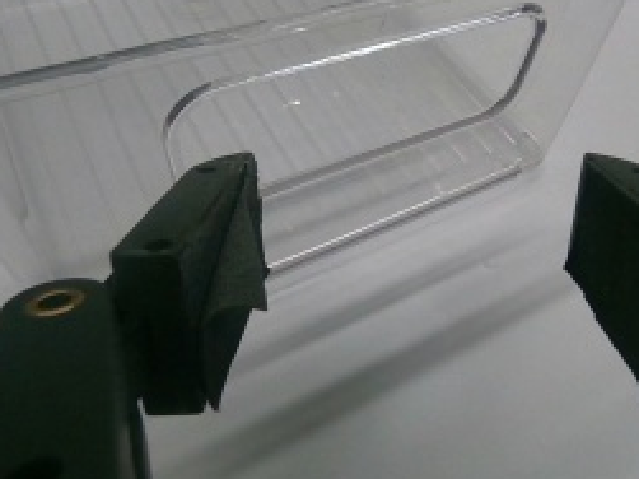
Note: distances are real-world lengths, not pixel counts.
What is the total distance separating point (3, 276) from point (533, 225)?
0.150 meters

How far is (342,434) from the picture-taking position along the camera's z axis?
13.3 centimetres

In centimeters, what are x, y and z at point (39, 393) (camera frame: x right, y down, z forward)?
(-2.9, 1.6, 6.3)

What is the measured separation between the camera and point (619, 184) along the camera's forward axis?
0.087 metres

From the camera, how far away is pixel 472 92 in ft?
0.659

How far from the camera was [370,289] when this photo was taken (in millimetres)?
155

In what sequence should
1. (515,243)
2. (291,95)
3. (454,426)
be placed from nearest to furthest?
(454,426) → (515,243) → (291,95)

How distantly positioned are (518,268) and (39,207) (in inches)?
4.84

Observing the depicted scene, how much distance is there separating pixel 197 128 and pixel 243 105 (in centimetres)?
1.8

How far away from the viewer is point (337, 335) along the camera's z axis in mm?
148

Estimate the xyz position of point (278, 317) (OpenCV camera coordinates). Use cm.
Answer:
(-1.0, 2.1, 15.0)

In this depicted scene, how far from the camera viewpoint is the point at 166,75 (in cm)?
8.9

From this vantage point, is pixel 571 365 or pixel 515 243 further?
pixel 515 243

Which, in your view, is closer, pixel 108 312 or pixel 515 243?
pixel 108 312

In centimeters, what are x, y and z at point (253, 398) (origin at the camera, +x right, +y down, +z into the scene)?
(-1.6, 3.9, 13.8)

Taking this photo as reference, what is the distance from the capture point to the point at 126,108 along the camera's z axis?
0.092 metres

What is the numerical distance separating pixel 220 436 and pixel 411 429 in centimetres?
4.5

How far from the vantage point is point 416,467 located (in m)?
0.129

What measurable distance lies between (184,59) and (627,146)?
6.65 inches

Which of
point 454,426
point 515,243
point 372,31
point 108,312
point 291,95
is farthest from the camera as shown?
point 291,95

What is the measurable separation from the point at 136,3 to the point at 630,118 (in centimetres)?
19.5

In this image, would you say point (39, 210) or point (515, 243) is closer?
point (39, 210)

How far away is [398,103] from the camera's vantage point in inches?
7.68
